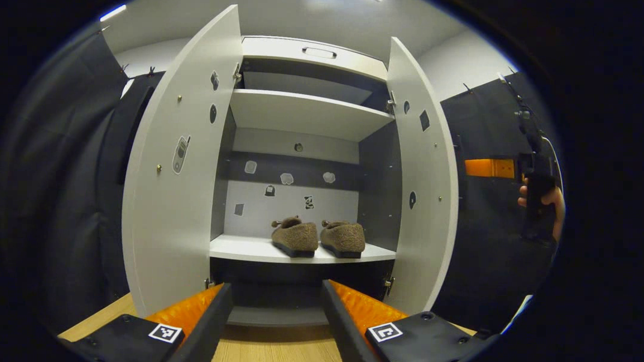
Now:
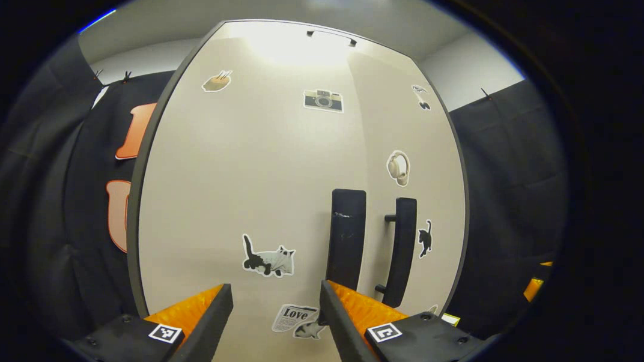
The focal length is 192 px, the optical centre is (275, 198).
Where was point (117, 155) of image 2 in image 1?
hidden
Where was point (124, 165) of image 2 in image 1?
hidden
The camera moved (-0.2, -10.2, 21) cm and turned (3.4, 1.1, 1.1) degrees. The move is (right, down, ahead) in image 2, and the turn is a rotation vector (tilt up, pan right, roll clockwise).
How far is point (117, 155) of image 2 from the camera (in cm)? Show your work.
Same point in image 1: hidden, so can't triangulate
Depth by eye ≈ 58.4 cm
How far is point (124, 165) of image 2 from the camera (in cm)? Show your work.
Same point in image 1: hidden, so can't triangulate
Depth by eye ≈ 58.6 cm
